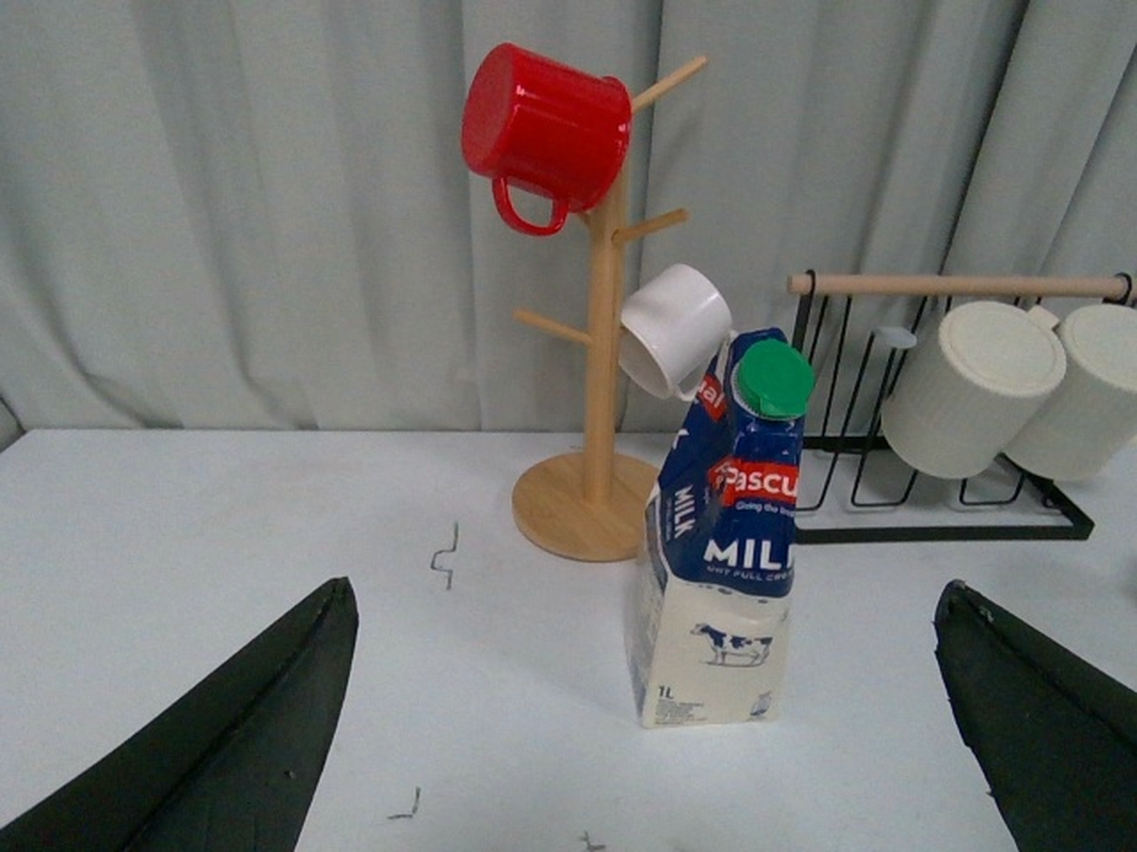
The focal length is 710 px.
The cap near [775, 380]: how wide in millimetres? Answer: about 29mm
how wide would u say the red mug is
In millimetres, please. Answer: about 87mm
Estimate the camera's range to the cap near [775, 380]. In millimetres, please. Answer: about 282mm
